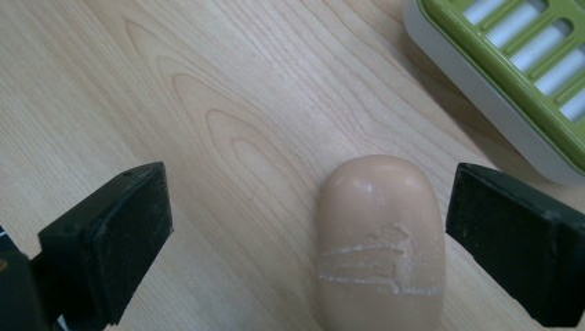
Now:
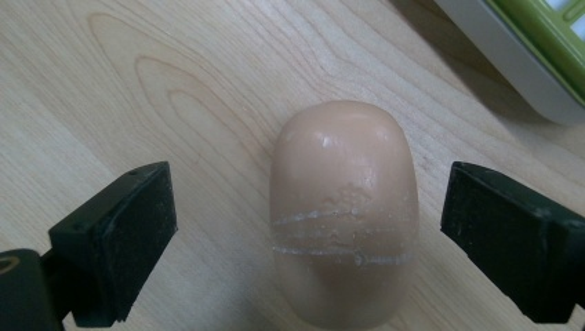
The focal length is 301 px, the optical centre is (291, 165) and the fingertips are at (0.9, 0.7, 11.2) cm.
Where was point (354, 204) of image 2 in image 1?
[392, 240]
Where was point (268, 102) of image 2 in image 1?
[315, 153]
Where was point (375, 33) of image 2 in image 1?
[405, 103]
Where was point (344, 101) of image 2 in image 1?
[379, 155]
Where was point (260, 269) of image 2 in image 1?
[299, 298]
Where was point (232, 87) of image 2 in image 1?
[286, 138]
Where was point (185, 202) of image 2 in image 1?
[237, 232]
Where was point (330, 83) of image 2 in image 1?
[367, 140]
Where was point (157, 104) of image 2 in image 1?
[222, 148]
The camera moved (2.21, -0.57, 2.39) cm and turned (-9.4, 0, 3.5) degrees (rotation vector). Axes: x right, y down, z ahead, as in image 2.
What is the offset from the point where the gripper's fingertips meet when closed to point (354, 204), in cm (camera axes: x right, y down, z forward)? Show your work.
Match in image 1: (392, 240)
Lens distortion: small
Without the rotation = (392, 240) rotated by (9.4, 0, -3.5) degrees = (392, 183)
Disparity in x = 392 - 354 = 38 px
Pixels from centre = 392 - 291 = 101 px
Depth = (focal length * move right - pixels from centre * move ahead) / disparity = (301 * 2.21 - 101 * 2.39) / 38 = (665.21 - 241.39) / 38 = 423.82 / 38 = 11.2 cm
Right of the camera = (x - centre x) * depth / focal length = (354 - 291) * 11.2 / 301 = 2.3 cm
Down from the camera = (y - centre y) * depth / focal length = (204 - 165) * 11.2 / 301 = 1.5 cm
Offset = (right, down, depth) - fingertips = (2.3, 1.5, 11.2) - (0.9, 0.7, 11.2) = (1.4, 0.8, 0.0) cm
Would closing now pinch that exact spot? yes
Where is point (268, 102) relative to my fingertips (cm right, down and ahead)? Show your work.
Match in image 1: (315, 153)
Lens distortion: small
Without the rotation = (315, 153) rotated by (9.4, 0, -3.5) degrees = (313, 101)
Disparity in x = 313 - 268 = 45 px
Pixels from centre = 313 - 291 = 22 px
Depth = (focal length * move right - pixels from centre * move ahead) / disparity = (301 * 2.21 - 22 * 2.39) / 45 = (665.21 - 52.58) / 45 = 612.63 / 45 = 13.6 cm
Right of the camera = (x - centre x) * depth / focal length = (268 - 291) * 13.6 / 301 = -1.0 cm
Down from the camera = (y - centre y) * depth / focal length = (102 - 165) * 13.6 / 301 = -2.8 cm
Offset = (right, down, depth) - fingertips = (-1.0, -2.8, 13.6) - (0.9, 0.7, 11.2) = (-1.9, -3.5, 2.4) cm
Would closing now pinch that exact spot? no
